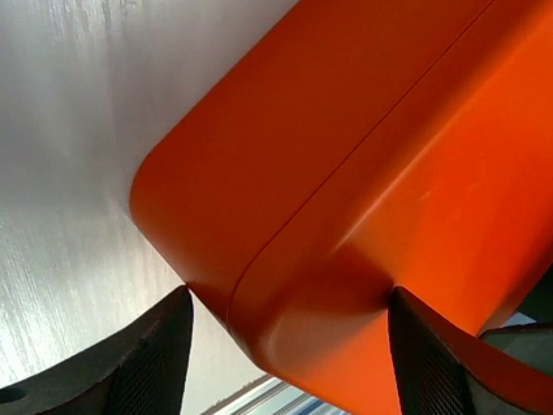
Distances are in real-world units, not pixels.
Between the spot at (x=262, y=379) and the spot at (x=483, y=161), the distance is 18 cm.
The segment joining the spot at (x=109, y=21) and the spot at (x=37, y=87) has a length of 2 cm.
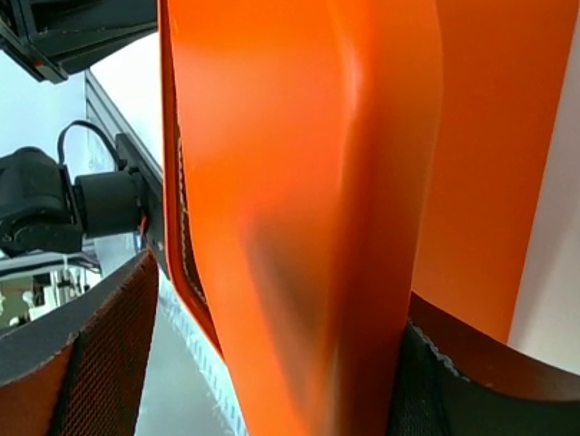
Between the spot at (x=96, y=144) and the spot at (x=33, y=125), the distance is 11 cm.
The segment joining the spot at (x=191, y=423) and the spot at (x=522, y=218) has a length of 46 cm.
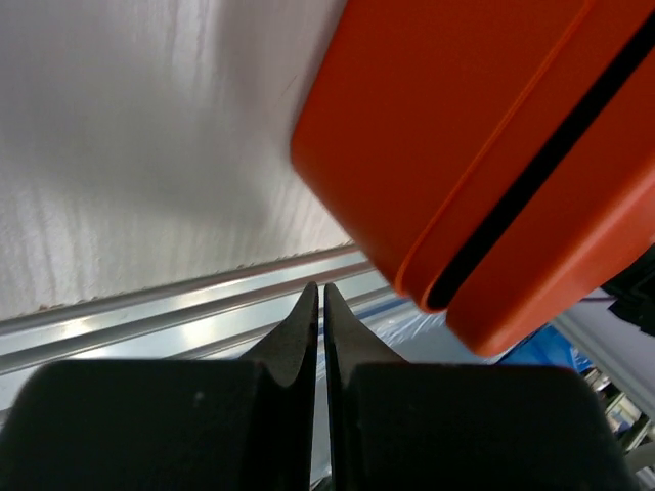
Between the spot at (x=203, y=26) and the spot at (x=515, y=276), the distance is 8 cm.
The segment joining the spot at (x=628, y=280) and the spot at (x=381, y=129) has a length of 36 cm.
